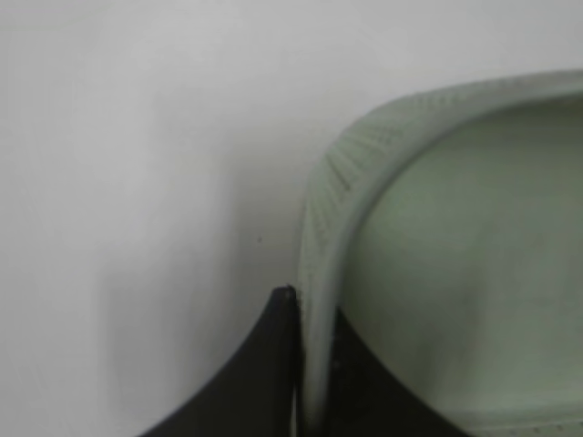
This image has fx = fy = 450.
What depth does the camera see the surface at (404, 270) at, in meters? 0.158
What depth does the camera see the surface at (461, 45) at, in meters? 0.183
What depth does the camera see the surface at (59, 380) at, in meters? 0.180
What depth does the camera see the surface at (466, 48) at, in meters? 0.184
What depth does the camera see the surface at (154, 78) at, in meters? 0.169
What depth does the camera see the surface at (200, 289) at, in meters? 0.183
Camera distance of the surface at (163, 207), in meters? 0.176
